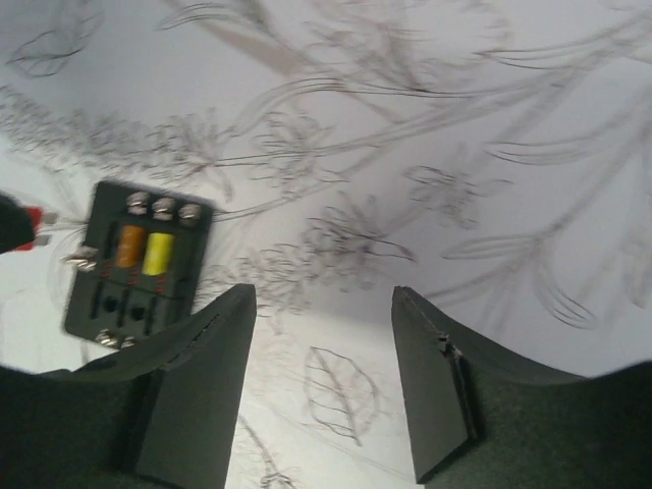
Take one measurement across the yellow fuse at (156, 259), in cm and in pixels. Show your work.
True span ~ 2.0 cm
Edges: (154, 275), (161, 234)
Span in the image = sqrt((161 - 154)**2 + (275 - 234)**2) = 42 px
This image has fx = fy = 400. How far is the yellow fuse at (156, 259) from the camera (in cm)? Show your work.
Distance = focal length * true span / span in the image = 400 * 2.0 / 42 = 19.0 cm
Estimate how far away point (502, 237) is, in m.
0.182
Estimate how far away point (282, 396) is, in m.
0.198
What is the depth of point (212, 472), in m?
0.097
